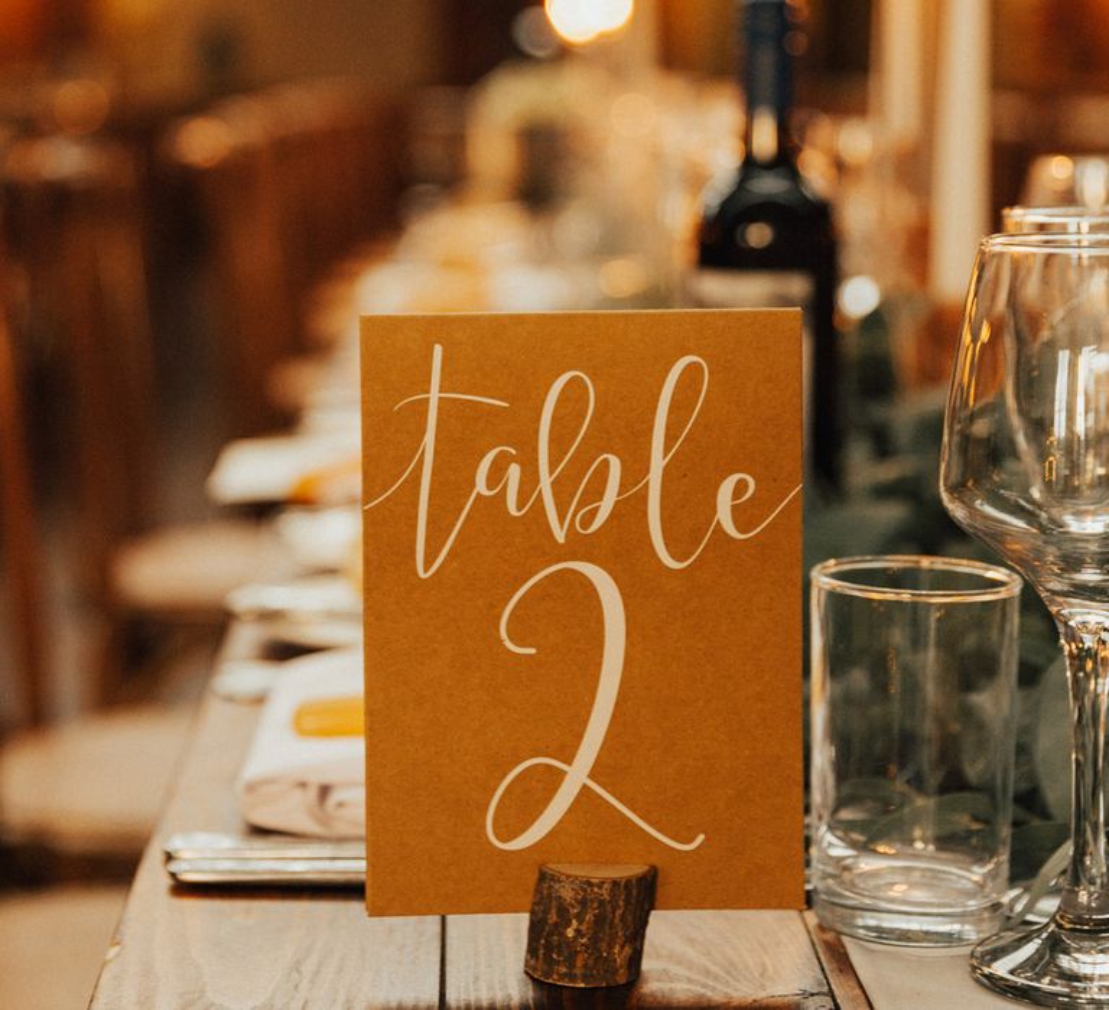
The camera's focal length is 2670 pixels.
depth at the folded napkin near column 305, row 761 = 103.8 cm.
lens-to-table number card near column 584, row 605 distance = 92.2 cm.
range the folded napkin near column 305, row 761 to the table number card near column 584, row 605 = 17.0 cm.
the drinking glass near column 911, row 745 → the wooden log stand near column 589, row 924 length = 13.2 cm.
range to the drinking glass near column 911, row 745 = 94.3 cm.
